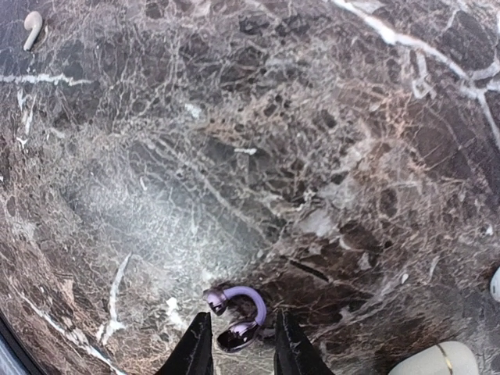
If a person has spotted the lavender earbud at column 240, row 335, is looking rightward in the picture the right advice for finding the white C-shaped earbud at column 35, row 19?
No.
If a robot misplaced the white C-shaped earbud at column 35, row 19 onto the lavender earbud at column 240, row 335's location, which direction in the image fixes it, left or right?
Left.
